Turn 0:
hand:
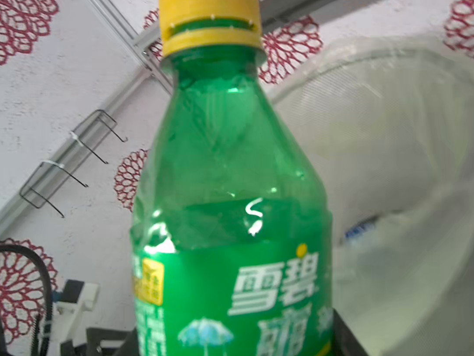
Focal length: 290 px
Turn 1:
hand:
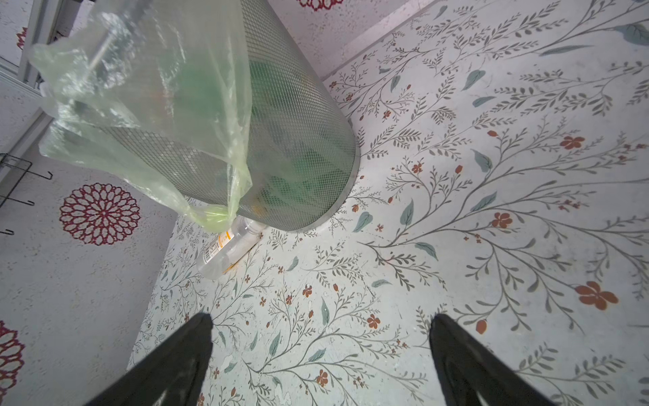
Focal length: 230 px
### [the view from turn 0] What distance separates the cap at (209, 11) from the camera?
7.4 cm or so.

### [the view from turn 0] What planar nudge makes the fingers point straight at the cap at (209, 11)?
Shift it 0.7 cm left and 8.5 cm up.

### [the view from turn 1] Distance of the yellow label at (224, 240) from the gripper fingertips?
roughly 35.3 cm

